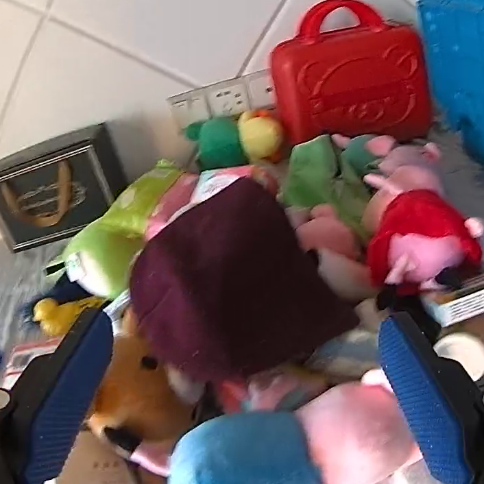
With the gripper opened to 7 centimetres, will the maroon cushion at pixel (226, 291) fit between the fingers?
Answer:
No.
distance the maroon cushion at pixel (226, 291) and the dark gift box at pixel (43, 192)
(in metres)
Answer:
About 0.570 metres, straight-line.
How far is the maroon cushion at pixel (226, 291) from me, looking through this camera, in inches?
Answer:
It's about 13.4 inches away.
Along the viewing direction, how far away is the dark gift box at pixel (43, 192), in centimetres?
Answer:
Maybe 76.0 centimetres.
